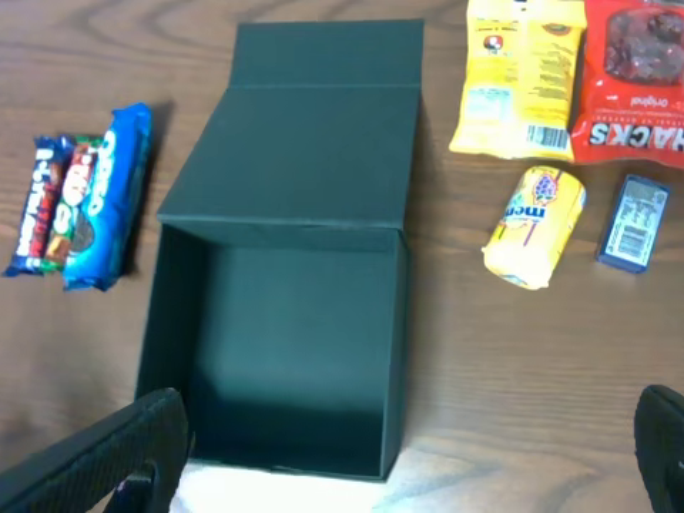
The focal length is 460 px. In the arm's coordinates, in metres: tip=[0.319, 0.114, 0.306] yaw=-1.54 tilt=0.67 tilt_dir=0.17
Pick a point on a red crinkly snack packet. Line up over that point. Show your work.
Red crinkly snack packet: at (637, 118)
Where the gripper would land: (443, 378)
Gap right in the picture ≈ 0.174 m
Gap up in the picture ≈ 0.221 m
Picture right, in the arm's axes = (cos(yaw), sin(yaw)) = (cos(-1.54), sin(-1.54)) = (0.031, -1.000)
Picture up, in the arm's axes = (-sin(yaw), cos(yaw)) = (1.000, 0.031)
Move = gap right × picture right + gap up × picture up = 0.174 × (0.031, -1.000) + 0.221 × (1.000, 0.031) = (0.226, -0.167) m
Goal = tip + move = (0.319, 0.114) + (0.226, -0.167) = (0.545, -0.053) m
Distance to move = √(0.226² + (-0.167)²) = 0.281 m
Lined up already (within 0.02 m)? 0.281 ≥ 0.02, so no
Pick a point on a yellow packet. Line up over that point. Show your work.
Yellow packet: at (523, 33)
Where the gripper would land: (443, 378)
Gap right in the picture ≈ 0.081 m
Gap up in the picture ≈ 0.313 m
Picture right, in the arm's axes = (cos(yaw), sin(yaw)) = (cos(-1.54), sin(-1.54)) = (0.031, -1.000)
Picture up, in the arm's axes = (-sin(yaw), cos(yaw)) = (1.000, 0.031)
Move = gap right × picture right + gap up × picture up = 0.081 × (0.031, -1.000) + 0.313 × (1.000, 0.031) = (0.316, -0.071) m
Goal = tip + move = (0.319, 0.114) + (0.316, -0.071) = (0.635, 0.043) m
Distance to move = √(0.316² + (-0.071)²) = 0.324 m
Lined up already (within 0.02 m)? 0.324 ≥ 0.02, so no
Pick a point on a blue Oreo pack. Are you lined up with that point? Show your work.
Blue Oreo pack: at (109, 208)
Where the gripper would land: (443, 378)
Gap right in the picture ≈ -0.302 m
Gap up in the picture ≈ 0.148 m
Picture right, in the arm's axes = (cos(yaw), sin(yaw)) = (cos(-1.54), sin(-1.54)) = (0.031, -1.000)
Picture up, in the arm's axes = (-sin(yaw), cos(yaw)) = (1.000, 0.031)
Move = gap right × picture right + gap up × picture up = -0.302 × (0.031, -1.000) + 0.148 × (1.000, 0.031) = (0.139, 0.307) m
Goal = tip + move = (0.319, 0.114) + (0.139, 0.307) = (0.458, 0.421) m
Distance to move = √(0.139² + 0.307²) = 0.337 m
Lined up (within 0.02 m)? 0.337 ≥ 0.02, so no
